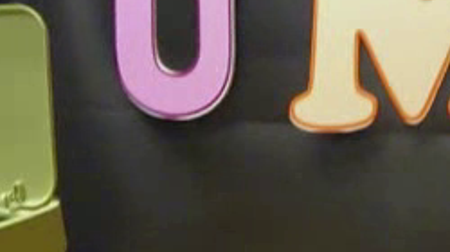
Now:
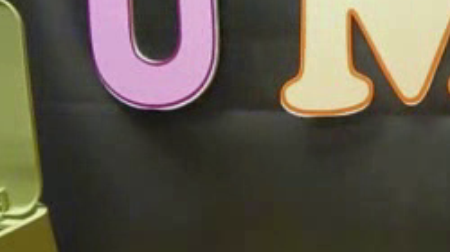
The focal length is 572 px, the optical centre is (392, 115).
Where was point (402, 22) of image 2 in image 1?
[407, 44]
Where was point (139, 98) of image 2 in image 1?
[158, 107]
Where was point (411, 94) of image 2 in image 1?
[413, 113]
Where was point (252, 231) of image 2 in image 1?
[258, 238]
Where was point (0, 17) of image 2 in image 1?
[27, 24]
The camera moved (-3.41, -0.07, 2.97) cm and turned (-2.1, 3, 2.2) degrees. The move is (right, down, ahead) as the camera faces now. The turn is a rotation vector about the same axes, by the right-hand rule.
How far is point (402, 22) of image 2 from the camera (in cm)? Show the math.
Match in image 1: (407, 44)
Lens distortion: too large to triangulate
Depth by eye ≈ 68.8 cm
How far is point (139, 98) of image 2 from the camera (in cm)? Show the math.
Match in image 1: (158, 107)
Lens distortion: too large to triangulate
Depth by eye ≈ 78.2 cm
